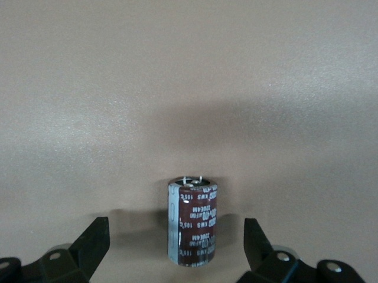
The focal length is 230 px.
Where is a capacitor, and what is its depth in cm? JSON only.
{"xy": [194, 222], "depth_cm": 12.9}
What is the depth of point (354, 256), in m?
0.161
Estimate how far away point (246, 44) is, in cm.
14.9
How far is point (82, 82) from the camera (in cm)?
15.0
